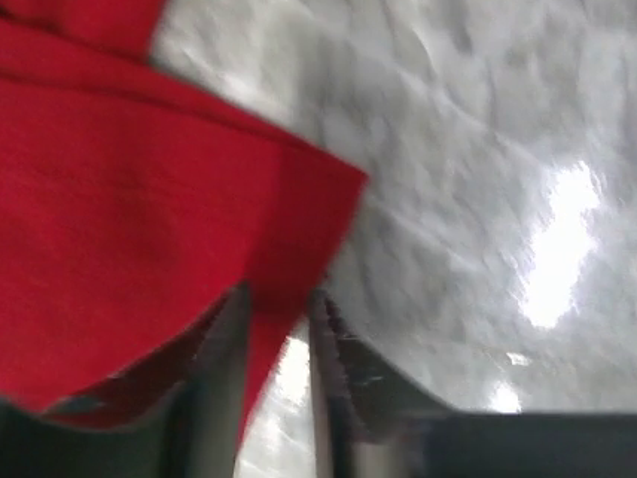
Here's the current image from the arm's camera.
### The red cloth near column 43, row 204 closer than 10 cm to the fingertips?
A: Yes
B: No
A

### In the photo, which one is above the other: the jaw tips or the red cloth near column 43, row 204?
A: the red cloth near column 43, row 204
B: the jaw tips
A

